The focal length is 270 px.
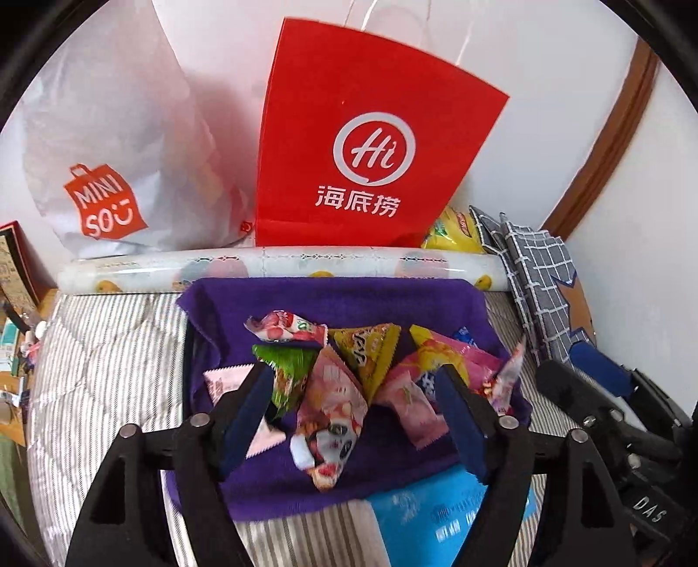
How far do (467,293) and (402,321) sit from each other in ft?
0.340

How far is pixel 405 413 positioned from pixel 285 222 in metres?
0.238

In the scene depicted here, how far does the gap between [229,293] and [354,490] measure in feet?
0.691

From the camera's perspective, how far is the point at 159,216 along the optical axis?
0.200 meters

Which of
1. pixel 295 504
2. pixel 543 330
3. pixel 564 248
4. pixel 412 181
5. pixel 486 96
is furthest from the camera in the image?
pixel 564 248

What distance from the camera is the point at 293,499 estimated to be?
0.498 feet

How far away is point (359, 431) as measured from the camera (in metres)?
0.186

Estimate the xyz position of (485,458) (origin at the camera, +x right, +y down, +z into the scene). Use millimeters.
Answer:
(39, 47, 62)

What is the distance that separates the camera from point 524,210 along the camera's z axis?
52.6 cm

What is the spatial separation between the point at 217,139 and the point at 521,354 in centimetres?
41.8

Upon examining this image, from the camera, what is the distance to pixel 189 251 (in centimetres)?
24.0

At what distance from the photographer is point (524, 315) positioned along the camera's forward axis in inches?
14.25

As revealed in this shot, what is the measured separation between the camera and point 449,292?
1.107ft

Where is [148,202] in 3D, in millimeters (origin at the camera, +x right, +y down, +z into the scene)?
(-189, -87, 182)

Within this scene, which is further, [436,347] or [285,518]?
[436,347]

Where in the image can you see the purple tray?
(331, 297)

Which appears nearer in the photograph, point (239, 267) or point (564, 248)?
point (239, 267)

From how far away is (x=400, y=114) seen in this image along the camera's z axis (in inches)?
8.28
